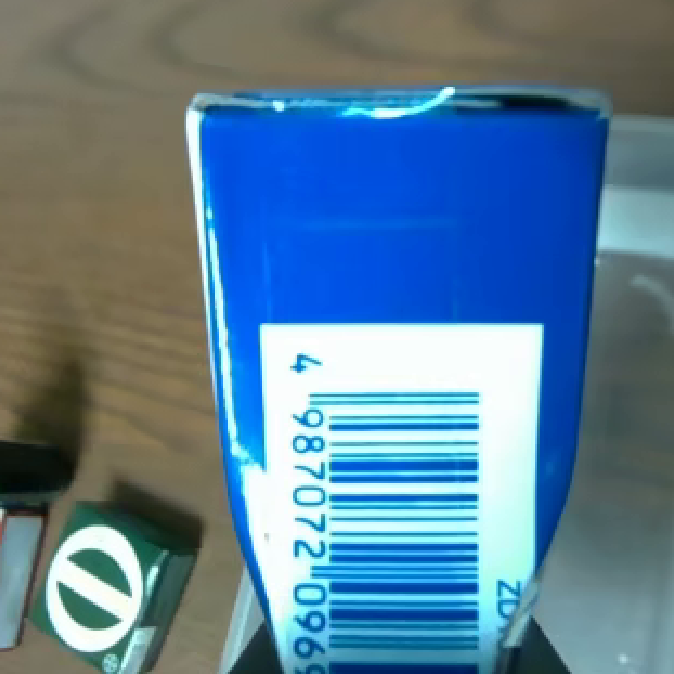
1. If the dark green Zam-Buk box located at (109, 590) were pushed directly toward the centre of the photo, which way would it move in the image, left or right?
Right
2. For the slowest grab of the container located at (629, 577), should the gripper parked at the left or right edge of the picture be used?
Left
